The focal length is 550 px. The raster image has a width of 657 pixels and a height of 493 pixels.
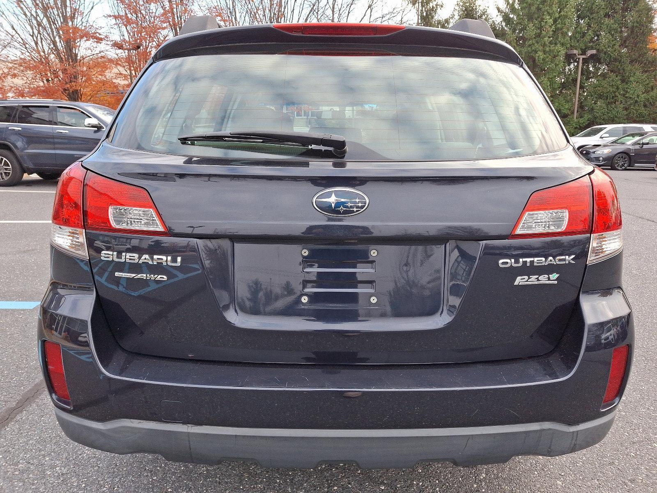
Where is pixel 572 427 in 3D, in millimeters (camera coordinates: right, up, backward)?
(772, -570, -1724)

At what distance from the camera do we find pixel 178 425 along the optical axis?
1663 millimetres

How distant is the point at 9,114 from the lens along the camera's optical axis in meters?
12.3

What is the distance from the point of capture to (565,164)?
1.78 meters

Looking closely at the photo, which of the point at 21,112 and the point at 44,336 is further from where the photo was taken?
the point at 21,112

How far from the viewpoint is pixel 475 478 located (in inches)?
90.0

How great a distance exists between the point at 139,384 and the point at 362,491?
40.8 inches

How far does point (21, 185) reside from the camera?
12453 mm

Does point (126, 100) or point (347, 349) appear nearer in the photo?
point (347, 349)

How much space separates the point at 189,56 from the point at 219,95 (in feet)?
0.95

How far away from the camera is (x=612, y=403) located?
179 cm

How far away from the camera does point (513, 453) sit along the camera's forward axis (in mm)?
1692

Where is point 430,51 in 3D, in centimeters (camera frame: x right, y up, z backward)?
(38, 72, -202)

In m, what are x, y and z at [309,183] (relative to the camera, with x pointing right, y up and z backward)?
(-0.06, 0.19, -1.62)

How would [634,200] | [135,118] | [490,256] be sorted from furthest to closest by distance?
[634,200]
[135,118]
[490,256]

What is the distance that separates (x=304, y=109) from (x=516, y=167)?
719 millimetres

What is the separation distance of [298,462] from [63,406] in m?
0.80

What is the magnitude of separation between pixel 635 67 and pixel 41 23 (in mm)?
39462

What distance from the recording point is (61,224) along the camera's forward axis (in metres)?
1.78

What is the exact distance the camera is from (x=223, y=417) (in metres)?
1.64

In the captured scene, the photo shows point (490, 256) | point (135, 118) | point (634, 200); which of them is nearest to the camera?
point (490, 256)

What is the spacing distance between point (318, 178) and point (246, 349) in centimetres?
57

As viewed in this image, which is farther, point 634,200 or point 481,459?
point 634,200
